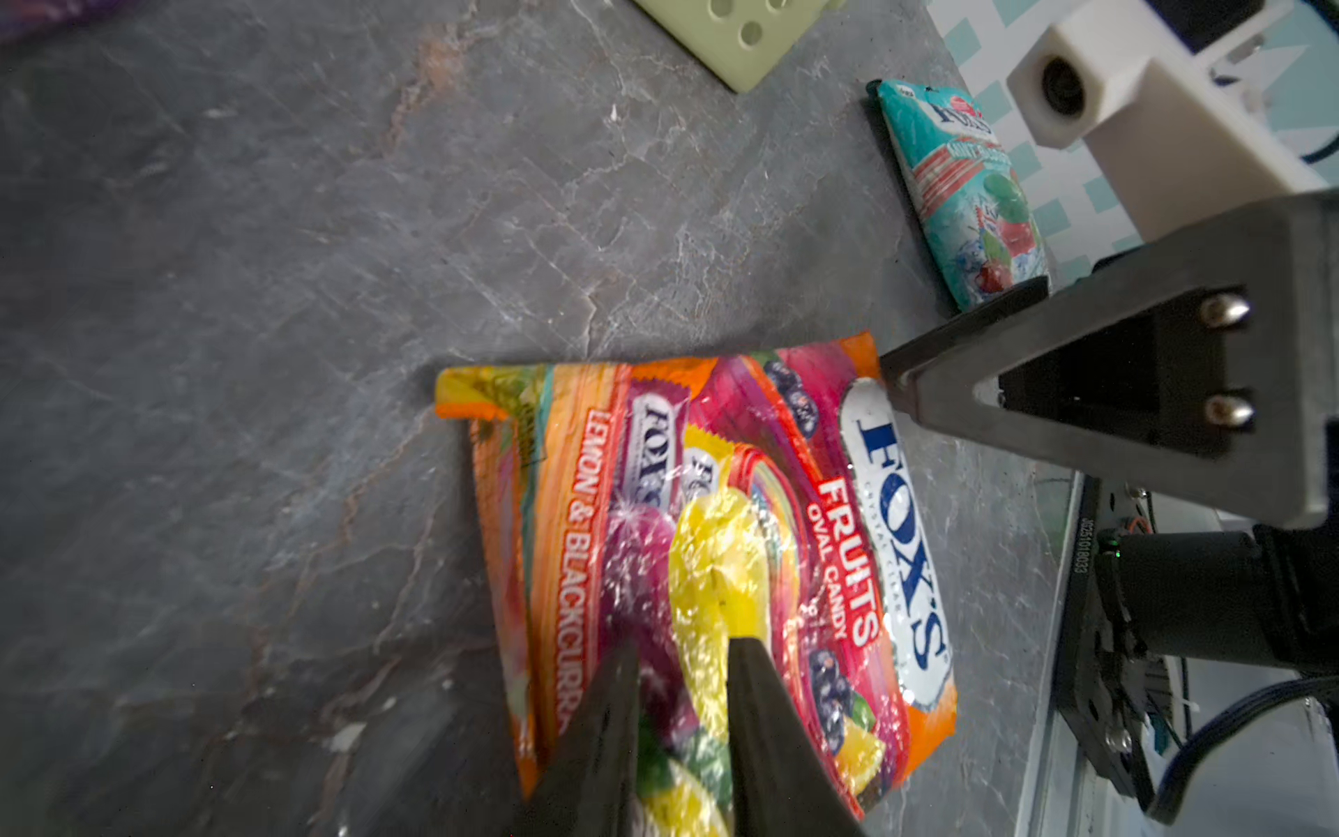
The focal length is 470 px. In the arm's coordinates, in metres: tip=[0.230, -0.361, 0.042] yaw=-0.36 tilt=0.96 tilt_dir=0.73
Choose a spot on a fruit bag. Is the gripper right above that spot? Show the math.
Fruit bag: pixel (724, 543)
Where the gripper would land: (668, 667)
Offset right in the picture ≈ 0.015 m
Offset up in the picture ≈ 0.024 m
Picture right, in the arm's axes = (cos(yaw), sin(yaw)) = (cos(-0.36), sin(-0.36)) = (0.936, -0.352)
Picture up, in the arm's axes = (-sin(yaw), cos(yaw)) = (0.352, 0.936)
Move = offset right * picture right + offset up * picture up = 0.015 * (0.936, -0.352) + 0.024 * (0.352, 0.936) = (0.022, 0.017) m
Goal = tip + move = (0.230, -0.361) + (0.022, 0.017) = (0.252, -0.344) m
Distance to move = sqrt(0.022^2 + 0.017^2) = 0.028 m
Lined up (within 0.02 m)? 0.028 >= 0.02, so no
